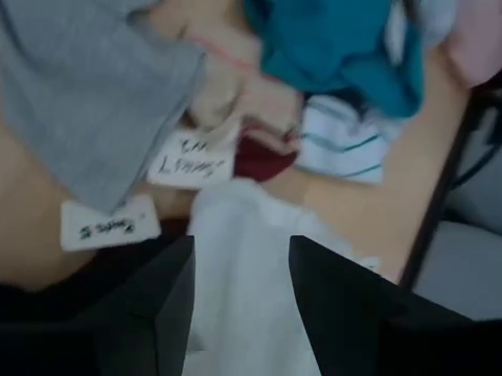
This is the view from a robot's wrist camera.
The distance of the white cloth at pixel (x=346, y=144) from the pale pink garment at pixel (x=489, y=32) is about 0.19 m.
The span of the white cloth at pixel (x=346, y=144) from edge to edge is 0.05 m.
